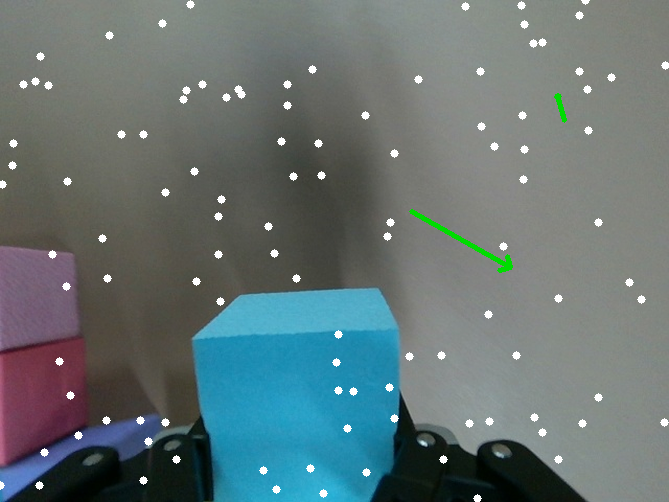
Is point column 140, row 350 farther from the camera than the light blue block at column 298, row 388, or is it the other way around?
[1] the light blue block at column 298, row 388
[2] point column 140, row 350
[2]

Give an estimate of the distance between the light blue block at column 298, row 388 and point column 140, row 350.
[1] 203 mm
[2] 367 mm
[1]

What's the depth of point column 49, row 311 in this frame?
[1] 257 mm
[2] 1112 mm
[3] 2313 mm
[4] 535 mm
[1]

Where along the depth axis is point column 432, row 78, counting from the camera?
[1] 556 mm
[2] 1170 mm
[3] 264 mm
[3]

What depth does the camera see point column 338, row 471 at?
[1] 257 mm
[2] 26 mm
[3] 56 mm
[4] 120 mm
[4]

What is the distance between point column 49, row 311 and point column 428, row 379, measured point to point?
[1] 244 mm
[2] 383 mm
[1]

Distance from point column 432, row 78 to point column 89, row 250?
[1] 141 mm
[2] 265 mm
[2]

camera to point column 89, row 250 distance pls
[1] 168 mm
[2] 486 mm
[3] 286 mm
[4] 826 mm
[3]

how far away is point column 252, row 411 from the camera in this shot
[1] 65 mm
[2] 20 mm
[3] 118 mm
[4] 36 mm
[3]

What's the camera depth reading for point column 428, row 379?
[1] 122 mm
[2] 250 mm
[2]

